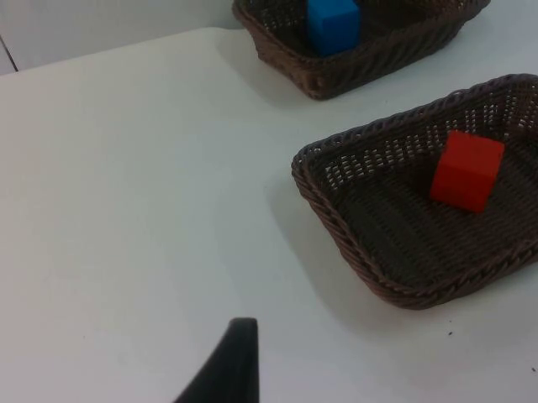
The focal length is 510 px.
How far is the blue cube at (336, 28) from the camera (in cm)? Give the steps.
Physical size ≈ 6.4 cm
Edge pixels: (308, 28), (359, 28)
Size in pixels = 359 − 308 = 51 px
Distance from the camera = focal length × physical size ÷ size in pixels = 510 × 6.4 ÷ 51 = 64.0 cm
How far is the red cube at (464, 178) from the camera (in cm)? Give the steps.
Physical size ≈ 6.9 cm
Edge pixels: (456, 206), (477, 136)
Size in pixels = √((477 − 456)² + (206 − 136)²) = 73 px
Distance from the camera = focal length × physical size ÷ size in pixels = 510 × 6.9 ÷ 73 = 48.2 cm
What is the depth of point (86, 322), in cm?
44.7
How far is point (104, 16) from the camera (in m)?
0.690
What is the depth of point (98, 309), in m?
0.455
